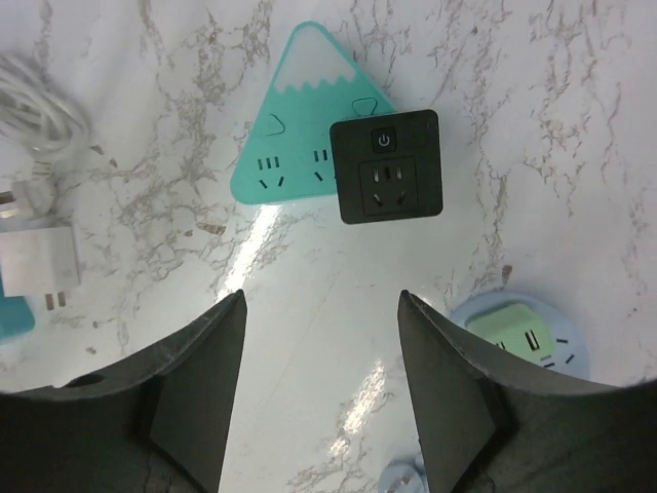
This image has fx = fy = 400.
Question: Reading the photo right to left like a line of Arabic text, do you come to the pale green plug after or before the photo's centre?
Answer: before

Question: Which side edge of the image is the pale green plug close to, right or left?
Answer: right

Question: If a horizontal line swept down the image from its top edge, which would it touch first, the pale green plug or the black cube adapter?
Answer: the black cube adapter

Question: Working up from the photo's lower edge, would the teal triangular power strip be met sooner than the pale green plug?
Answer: no

